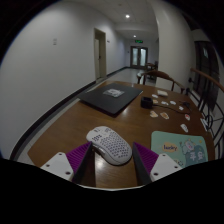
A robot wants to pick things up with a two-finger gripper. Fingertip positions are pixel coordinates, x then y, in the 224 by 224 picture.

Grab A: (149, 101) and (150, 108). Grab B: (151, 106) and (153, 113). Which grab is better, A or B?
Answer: A

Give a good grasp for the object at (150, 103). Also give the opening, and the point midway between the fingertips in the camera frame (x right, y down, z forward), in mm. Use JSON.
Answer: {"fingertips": [[136, 105], [155, 105]], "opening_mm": 89, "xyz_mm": [147, -28, 354]}

